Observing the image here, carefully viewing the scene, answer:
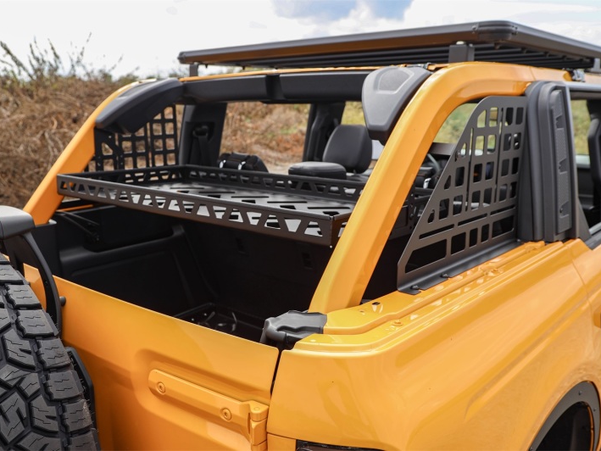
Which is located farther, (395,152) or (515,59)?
(515,59)

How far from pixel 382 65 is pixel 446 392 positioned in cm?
232

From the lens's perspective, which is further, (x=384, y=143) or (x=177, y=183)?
(x=177, y=183)

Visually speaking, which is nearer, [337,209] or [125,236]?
[337,209]

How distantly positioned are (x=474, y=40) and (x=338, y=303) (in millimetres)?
1185

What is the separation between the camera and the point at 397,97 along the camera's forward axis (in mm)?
1698

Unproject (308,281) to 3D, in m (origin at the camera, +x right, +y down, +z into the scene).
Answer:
(0.03, 0.26, 2.56)

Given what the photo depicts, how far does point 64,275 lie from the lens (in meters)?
2.37

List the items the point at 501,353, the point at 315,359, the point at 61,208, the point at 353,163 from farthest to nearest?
the point at 353,163, the point at 61,208, the point at 501,353, the point at 315,359

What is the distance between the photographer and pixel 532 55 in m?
2.98

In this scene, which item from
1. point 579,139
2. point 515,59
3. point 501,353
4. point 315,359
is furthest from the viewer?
point 579,139

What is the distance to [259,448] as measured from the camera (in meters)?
1.24

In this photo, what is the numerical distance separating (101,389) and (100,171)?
49.2 inches

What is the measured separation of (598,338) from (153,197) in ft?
5.67

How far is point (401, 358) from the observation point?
129 cm

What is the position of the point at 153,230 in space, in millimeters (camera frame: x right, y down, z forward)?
(-734, 23, 2791)

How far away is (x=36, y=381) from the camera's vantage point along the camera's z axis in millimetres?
1292

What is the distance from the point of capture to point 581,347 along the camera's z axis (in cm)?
198

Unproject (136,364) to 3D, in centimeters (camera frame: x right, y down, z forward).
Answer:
(-45, 38, 152)

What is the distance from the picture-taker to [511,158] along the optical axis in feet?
6.55

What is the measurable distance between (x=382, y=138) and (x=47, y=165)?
754 centimetres

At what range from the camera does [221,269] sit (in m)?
2.90

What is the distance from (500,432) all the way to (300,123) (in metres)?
14.8
